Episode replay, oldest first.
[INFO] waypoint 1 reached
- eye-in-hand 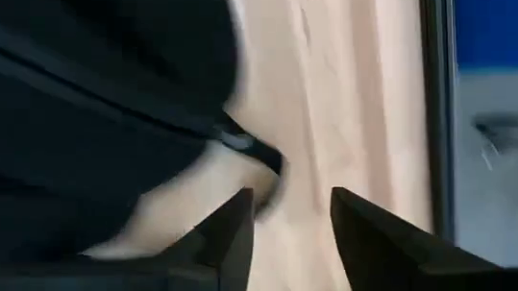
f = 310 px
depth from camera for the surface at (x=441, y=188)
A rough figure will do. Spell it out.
Thirty-five centimetres.
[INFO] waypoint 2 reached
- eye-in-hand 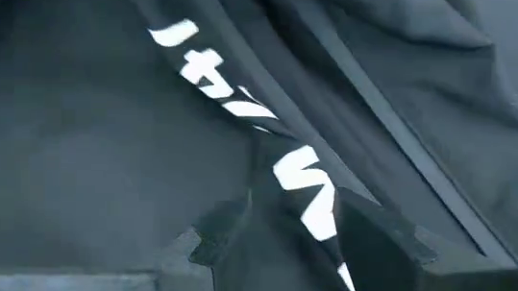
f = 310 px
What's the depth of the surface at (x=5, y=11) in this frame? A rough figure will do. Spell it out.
Fifteen centimetres.
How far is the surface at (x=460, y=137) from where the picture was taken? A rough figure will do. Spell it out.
Sixteen centimetres.
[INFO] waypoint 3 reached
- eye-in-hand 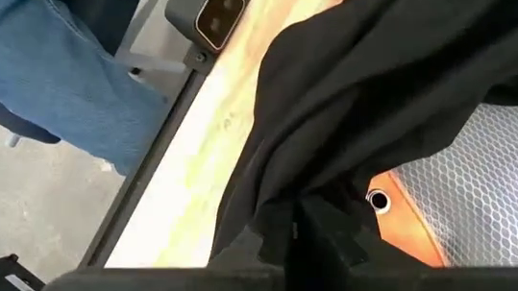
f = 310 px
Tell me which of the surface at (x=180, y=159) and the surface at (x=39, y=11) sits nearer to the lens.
The surface at (x=180, y=159).
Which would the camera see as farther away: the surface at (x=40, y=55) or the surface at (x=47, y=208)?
The surface at (x=47, y=208).
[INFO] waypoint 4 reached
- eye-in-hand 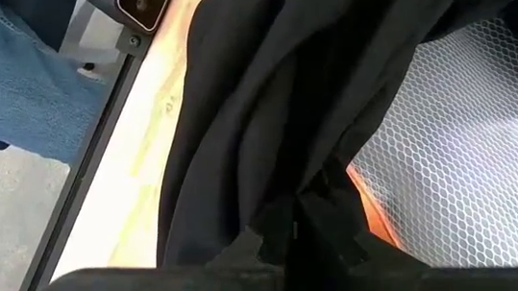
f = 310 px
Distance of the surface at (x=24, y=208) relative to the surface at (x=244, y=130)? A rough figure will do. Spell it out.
One hundred forty-five centimetres.
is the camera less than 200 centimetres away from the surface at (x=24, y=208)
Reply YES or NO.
YES.
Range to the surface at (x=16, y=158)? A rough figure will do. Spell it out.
One hundred twenty-two centimetres.
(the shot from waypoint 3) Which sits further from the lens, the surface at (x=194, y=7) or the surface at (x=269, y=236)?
The surface at (x=194, y=7).
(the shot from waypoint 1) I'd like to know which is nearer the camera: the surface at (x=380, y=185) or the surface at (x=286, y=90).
The surface at (x=286, y=90).
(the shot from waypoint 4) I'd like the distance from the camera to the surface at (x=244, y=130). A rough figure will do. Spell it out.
Twelve centimetres.
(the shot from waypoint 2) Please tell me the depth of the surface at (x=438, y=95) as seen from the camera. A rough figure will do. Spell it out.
Sixteen centimetres.
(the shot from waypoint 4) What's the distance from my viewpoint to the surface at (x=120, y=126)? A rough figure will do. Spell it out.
Twenty-four centimetres.
